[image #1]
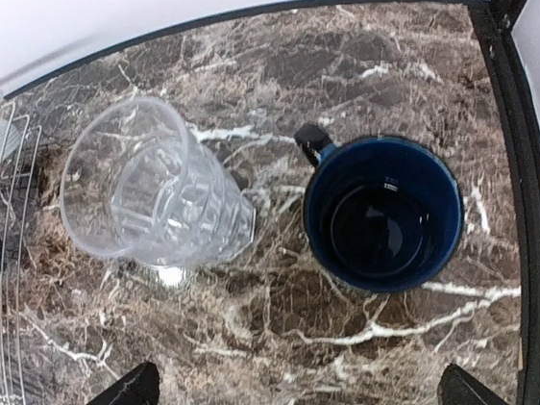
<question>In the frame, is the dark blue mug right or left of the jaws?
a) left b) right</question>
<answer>b) right</answer>
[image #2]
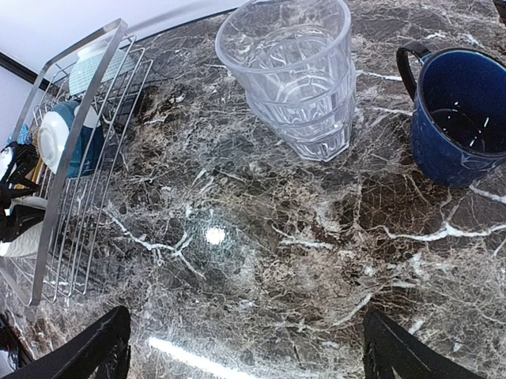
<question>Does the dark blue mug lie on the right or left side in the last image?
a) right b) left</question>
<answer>a) right</answer>
